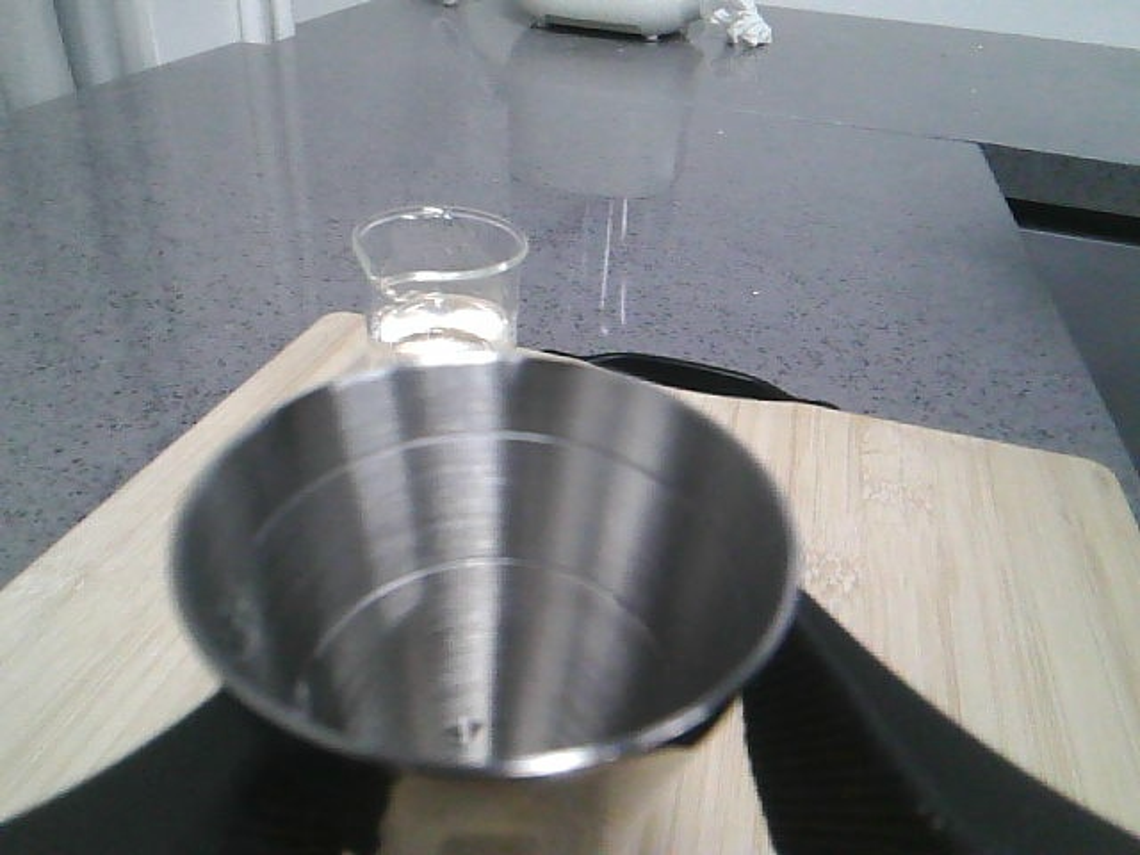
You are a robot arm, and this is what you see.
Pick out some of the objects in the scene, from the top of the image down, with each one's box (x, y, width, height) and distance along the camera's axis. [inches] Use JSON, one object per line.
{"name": "clear glass beaker", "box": [353, 205, 176, 157], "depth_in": 9.2}
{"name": "wooden cutting board", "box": [0, 314, 1140, 541], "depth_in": 9.2}

